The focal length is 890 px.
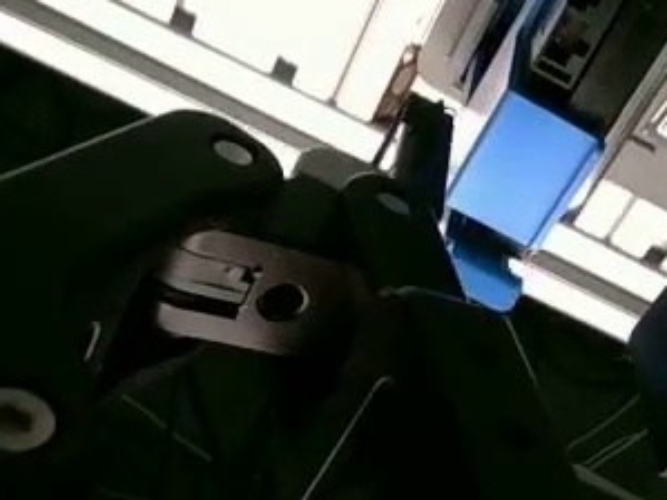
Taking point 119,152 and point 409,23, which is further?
point 409,23

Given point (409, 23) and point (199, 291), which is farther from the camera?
point (409, 23)

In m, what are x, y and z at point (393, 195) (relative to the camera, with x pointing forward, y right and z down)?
(0.119, 0.008, -0.007)

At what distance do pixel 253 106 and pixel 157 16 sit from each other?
0.045m

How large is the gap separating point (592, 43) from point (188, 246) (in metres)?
0.089

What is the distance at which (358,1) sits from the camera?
314 mm

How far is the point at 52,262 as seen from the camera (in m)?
0.083

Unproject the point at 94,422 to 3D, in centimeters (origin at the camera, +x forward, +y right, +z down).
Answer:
(7.0, -1.8, 1.3)

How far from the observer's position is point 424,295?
0.311 ft

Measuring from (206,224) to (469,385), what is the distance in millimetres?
35

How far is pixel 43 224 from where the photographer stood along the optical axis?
87mm

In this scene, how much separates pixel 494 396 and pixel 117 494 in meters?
1.620

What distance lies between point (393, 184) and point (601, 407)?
1.324 m

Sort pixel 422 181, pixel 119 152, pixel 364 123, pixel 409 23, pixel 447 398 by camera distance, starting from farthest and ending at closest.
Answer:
pixel 364 123 → pixel 409 23 → pixel 422 181 → pixel 119 152 → pixel 447 398

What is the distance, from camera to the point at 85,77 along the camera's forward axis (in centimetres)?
34.8

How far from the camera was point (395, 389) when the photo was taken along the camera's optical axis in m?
0.091

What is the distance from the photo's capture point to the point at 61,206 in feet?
0.296

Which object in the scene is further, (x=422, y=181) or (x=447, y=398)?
(x=422, y=181)

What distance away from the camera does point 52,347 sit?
7.5 cm

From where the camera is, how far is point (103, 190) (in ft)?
0.311

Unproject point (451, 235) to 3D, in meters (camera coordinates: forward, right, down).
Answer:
(0.170, 0.023, -0.003)

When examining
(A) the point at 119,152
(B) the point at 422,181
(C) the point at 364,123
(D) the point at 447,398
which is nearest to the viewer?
(D) the point at 447,398

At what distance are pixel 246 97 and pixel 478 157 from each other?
0.623 ft
